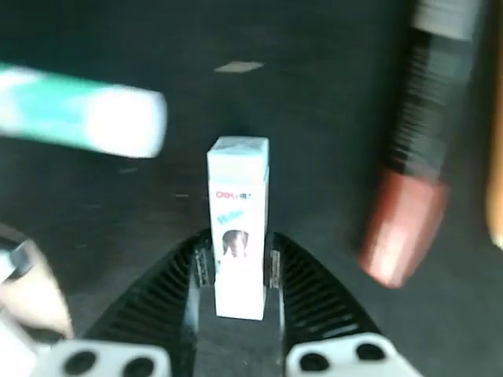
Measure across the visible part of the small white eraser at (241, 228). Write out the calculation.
Real size ≈ 1.9 cm
Edge pixels: (211, 228), (266, 228)
Size in the image = 266 - 211 = 55 px
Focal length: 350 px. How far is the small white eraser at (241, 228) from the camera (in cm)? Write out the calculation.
Distance from the camera = focal length * real size / size in the image = 350 * 1.9 / 55 = 12.1 cm
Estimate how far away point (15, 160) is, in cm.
15.6
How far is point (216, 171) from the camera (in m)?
0.11
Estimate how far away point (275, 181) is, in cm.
14.1
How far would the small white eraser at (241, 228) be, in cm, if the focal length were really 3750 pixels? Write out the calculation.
Distance from the camera = focal length * real size / size in the image = 3750 * 1.9 / 55 = 129.5 cm
